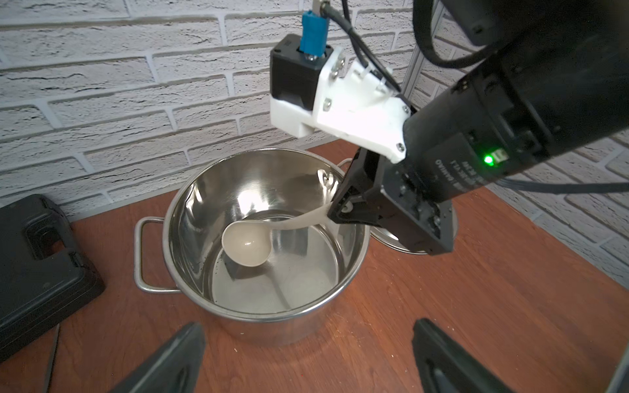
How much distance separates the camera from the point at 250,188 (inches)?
around 16.0 in
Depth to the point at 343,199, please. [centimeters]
around 19.3 cm
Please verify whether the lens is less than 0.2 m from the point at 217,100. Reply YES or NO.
NO
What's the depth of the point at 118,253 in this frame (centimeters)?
around 41.4 cm
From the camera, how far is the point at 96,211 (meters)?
around 0.488 m
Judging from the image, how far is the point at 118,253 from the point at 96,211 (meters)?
around 0.152 m
